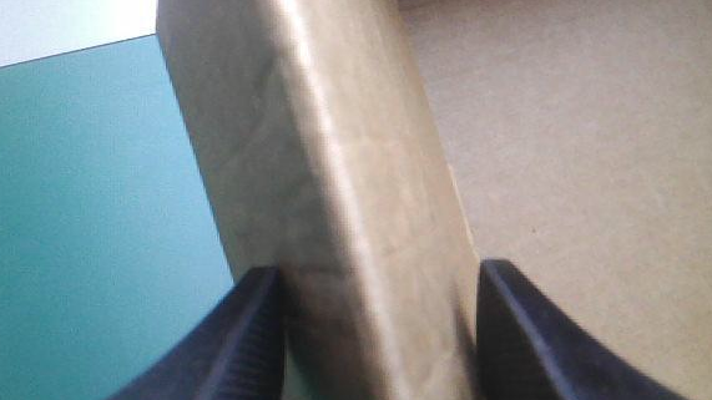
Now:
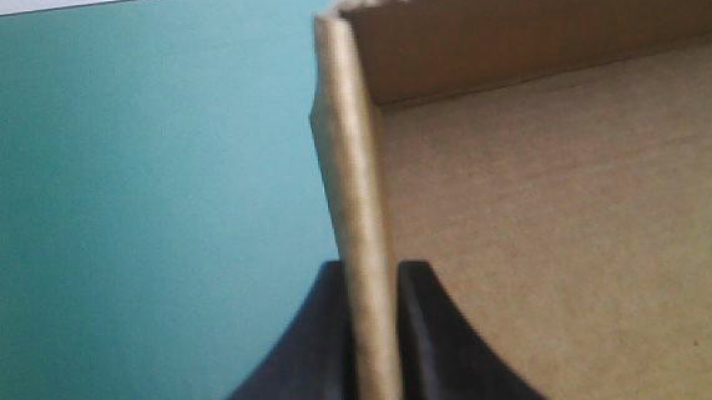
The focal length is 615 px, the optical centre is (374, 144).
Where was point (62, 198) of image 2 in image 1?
[72, 218]
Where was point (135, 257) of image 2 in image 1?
[138, 260]
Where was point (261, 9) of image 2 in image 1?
hidden
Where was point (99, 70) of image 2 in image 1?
[92, 110]
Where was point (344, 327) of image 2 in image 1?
on the gripper
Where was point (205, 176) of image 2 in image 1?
[191, 189]
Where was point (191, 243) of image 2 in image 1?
[184, 245]
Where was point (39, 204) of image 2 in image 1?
[52, 225]
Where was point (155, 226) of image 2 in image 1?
[152, 234]
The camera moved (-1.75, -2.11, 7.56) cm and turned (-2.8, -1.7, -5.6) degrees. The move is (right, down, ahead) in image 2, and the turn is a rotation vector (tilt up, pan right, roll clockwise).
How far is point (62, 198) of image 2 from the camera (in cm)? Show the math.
Same point in image 1: (72, 218)
Lens distortion: small
Corrected for the turn = (72, 218) rotated by (2.8, 1.7, 5.6) degrees = (91, 159)
Disparity in y = 159 - 198 = -39 px
Pixels from centre = 159 - 144 = 15 px
Depth = (focal length · move down - pixels from centre · move ahead) / disparity = (615 · (-2.11) - 15 · 7.56) / (-39) = (-1297.65 - 113.4) / (-39) = -1411.05 / (-39) = 36.2 cm
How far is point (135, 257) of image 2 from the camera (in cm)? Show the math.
Same point in image 1: (138, 260)
Lens distortion: small
Corrected for the turn = (138, 260) rotated by (2.8, 1.7, 5.6) degrees = (152, 206)
Disparity in y = 206 - 257 = -51 px
Pixels from centre = 206 - 144 = 62 px
Depth = (focal length · move down - pixels from centre · move ahead) / disparity = (615 · (-2.11) - 62 · 7.56) / (-51) = (-1297.65 - 468.72) / (-51) = -1766.37 / (-51) = 34.6 cm
